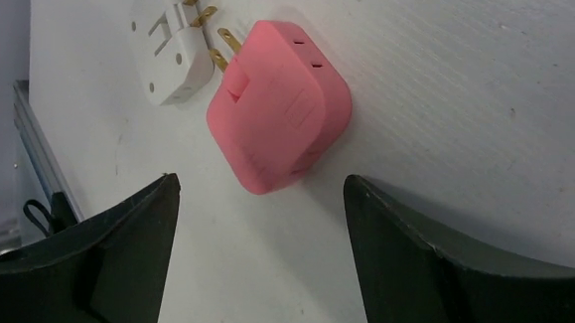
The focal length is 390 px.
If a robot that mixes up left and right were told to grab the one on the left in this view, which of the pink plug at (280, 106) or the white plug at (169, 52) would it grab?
the pink plug
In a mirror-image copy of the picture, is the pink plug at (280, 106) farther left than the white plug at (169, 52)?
yes
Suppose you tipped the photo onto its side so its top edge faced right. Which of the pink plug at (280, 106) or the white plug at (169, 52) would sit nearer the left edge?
the pink plug
